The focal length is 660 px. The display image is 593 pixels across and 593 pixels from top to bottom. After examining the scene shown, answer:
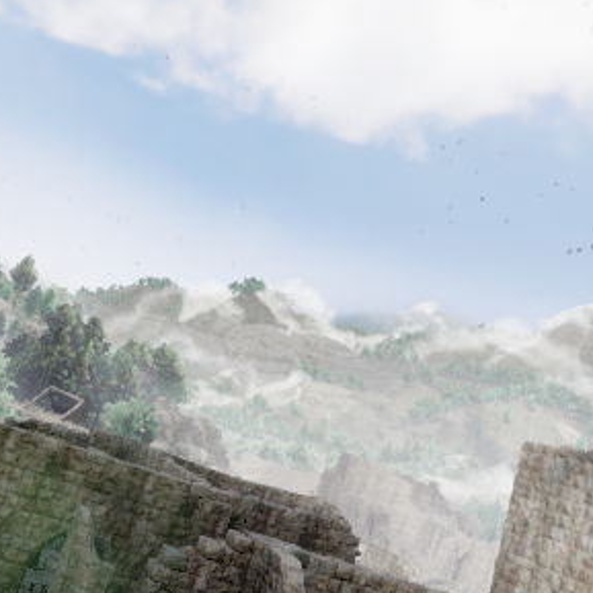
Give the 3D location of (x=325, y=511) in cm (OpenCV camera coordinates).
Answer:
(117, 1123, 3429)

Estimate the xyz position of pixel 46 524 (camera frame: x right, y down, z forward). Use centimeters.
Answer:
(-838, 760, 2057)

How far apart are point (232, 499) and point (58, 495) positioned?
632 centimetres

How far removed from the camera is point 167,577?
18.5 m

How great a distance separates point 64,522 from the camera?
20.9 meters

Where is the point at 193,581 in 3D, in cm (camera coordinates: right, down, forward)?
(-315, 846, 1894)

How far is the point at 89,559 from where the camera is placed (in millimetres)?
17146

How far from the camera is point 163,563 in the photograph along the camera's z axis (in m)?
18.7

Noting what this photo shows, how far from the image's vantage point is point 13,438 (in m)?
20.3

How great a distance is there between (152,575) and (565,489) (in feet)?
47.4

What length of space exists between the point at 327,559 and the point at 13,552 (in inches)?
400

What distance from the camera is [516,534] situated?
2474cm

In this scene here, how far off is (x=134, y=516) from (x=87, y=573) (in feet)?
16.5

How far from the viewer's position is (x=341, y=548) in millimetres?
25521

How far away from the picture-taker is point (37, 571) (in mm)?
28925

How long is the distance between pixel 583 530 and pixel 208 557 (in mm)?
12410

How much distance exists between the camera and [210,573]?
756 inches
